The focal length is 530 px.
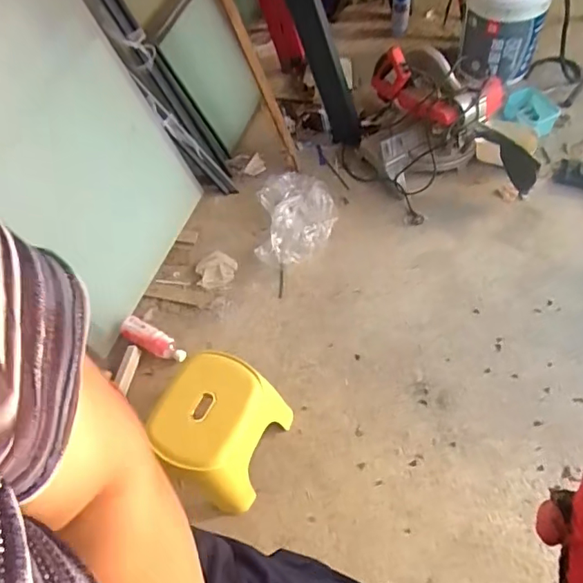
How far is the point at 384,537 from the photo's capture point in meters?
1.189

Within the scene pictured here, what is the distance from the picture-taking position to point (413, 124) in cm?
167.3

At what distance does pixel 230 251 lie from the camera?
5.647 ft

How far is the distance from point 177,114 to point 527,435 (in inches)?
52.90

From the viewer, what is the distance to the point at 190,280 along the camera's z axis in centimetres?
159.2

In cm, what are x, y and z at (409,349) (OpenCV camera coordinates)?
(31.8, 15.6, 142.7)

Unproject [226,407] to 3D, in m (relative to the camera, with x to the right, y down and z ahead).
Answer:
(-0.144, 0.256, 1.170)

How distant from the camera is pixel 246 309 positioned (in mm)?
1528

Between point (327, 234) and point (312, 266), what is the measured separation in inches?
4.24

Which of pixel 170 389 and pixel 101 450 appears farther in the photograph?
pixel 170 389

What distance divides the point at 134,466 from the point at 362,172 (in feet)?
4.950

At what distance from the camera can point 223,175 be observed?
1.811 m

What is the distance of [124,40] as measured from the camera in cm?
153.2

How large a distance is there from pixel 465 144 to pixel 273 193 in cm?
62.1

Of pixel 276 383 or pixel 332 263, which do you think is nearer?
pixel 276 383

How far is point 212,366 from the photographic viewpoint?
3.977ft

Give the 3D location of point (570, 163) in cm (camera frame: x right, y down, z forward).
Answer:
(92.3, -42.4, 174.9)

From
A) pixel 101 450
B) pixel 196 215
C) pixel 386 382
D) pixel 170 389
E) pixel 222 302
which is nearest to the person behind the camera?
pixel 101 450

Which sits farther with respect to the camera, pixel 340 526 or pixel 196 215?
pixel 196 215

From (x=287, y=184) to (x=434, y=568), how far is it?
3.683 ft

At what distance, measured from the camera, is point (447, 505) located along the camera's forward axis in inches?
47.89

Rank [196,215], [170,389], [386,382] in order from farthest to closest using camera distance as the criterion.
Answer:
[196,215]
[386,382]
[170,389]

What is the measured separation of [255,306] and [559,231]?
3.165 ft
